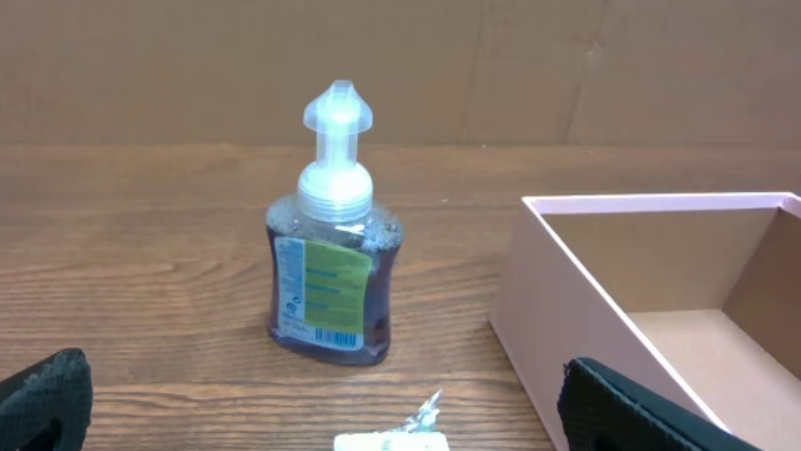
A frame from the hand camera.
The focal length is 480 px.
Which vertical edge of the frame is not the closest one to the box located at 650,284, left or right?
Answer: left
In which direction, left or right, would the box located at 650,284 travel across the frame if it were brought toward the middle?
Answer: left
